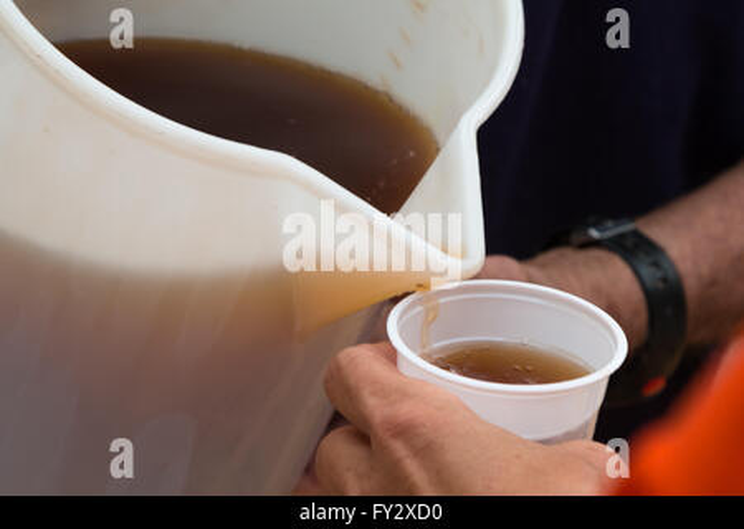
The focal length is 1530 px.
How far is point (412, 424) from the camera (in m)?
0.419
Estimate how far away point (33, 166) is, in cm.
41.4
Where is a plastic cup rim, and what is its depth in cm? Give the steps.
Position in the image: (513, 387)
Endpoints: (387, 331), (627, 349)
Span in pixels = √((627 − 387)² + (349 − 331)²) = 241 px
Actual span ≈ 6.7 cm
Distance = focal length × actual span / span in pixels = 1530 × 6.7 / 241 = 42.5 cm
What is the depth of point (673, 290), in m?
0.676
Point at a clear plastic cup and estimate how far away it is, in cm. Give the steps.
Position in the image: (515, 326)
Endpoints: (391, 313), (607, 381)
Span in pixels = √((607 − 391)² + (381 − 313)²) = 226 px
Actual span ≈ 6.6 cm
Distance = focal length × actual span / span in pixels = 1530 × 6.6 / 226 = 44.7 cm
